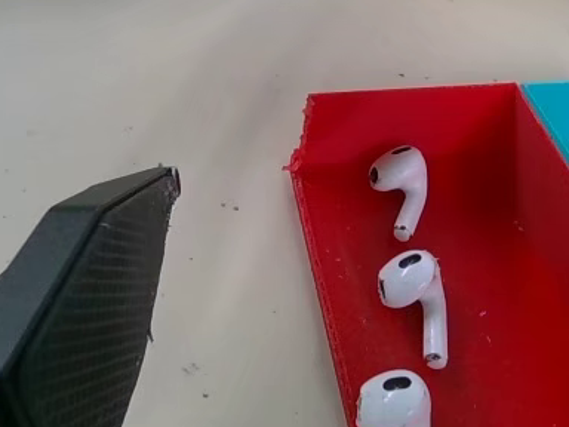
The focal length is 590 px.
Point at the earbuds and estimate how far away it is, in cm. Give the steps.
Position in the image: (414, 177)
Edge pixels: (387, 151), (420, 218)
Apparent size = sqrt((420 - 387)^2 + (218 - 151)^2) = 75 px
Real size: about 2.5 cm
Depth = focal length * real size / apparent size = 590 * 2.5 / 75 = 19.7 cm
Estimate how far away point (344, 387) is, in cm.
16.1
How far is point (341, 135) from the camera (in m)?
0.199
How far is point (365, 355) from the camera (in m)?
0.169
